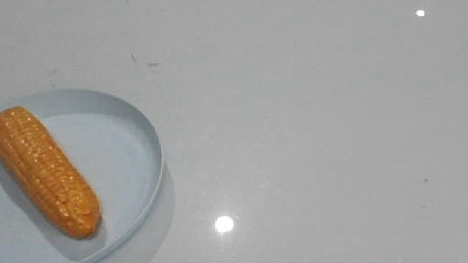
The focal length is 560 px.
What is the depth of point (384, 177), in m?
0.462
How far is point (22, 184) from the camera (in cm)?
42.6
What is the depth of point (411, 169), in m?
0.467
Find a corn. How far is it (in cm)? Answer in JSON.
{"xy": [18, 140], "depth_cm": 43.3}
